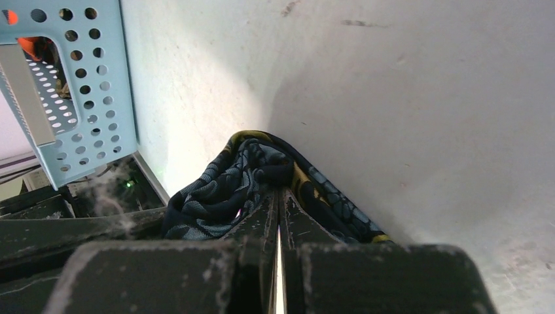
Moving sideways, through which edge could the perforated light blue basket seen at (91, 121) leave the frame after the shorter trip: left or right? Answer: left
If this photo were rotated 180 degrees, would the perforated light blue basket seen at (91, 121) end up right of centre? Answer: yes
